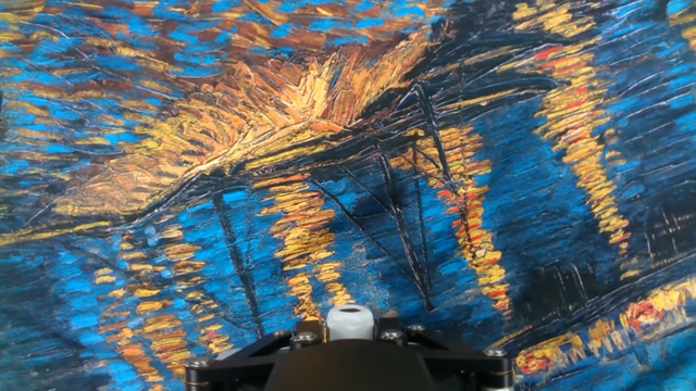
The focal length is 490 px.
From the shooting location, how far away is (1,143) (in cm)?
48.3

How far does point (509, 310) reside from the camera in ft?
1.623

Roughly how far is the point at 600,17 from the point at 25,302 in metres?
0.626

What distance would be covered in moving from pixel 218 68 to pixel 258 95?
0.047 meters

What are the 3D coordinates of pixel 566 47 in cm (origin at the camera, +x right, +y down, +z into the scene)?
(20.6, -15.0, 47.5)

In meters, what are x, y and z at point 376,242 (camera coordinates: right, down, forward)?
(0.024, 0.040, 0.491)

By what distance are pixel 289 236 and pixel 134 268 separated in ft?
0.518

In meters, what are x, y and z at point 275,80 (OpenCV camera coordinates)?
(-0.074, -0.117, 0.471)

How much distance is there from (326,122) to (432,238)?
15.5 cm

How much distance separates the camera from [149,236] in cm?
48.8

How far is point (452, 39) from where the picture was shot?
0.475m

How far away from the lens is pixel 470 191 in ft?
1.582

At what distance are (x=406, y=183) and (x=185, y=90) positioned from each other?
0.234 m

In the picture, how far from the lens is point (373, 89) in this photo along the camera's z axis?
1.556 ft

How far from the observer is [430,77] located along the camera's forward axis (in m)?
0.477

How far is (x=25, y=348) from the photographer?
48.6cm

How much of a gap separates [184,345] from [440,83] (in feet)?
1.195

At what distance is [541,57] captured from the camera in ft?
1.557
